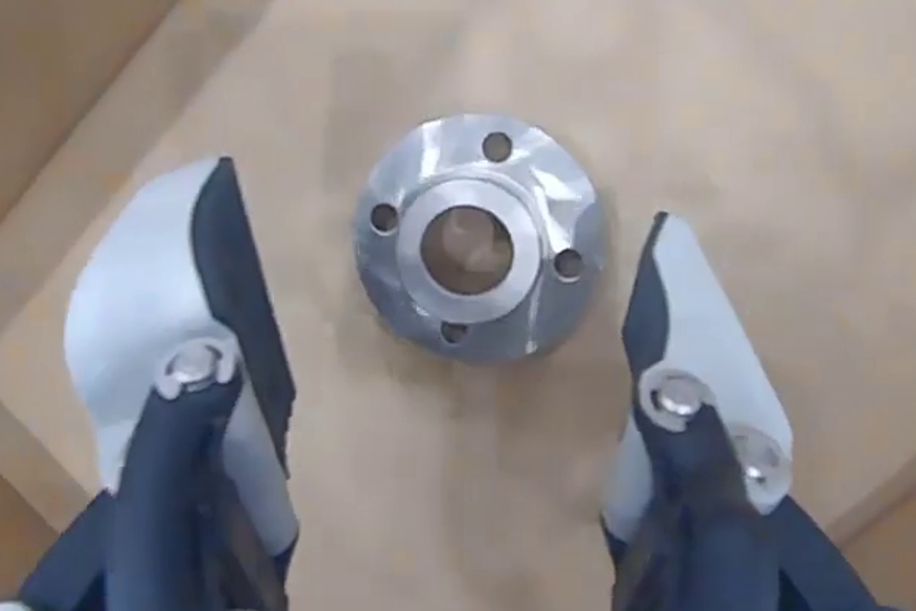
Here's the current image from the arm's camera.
Can you tell whether the round metal flange at 482,253 is broader than 30 millimetres? Answer yes or no. -> Yes
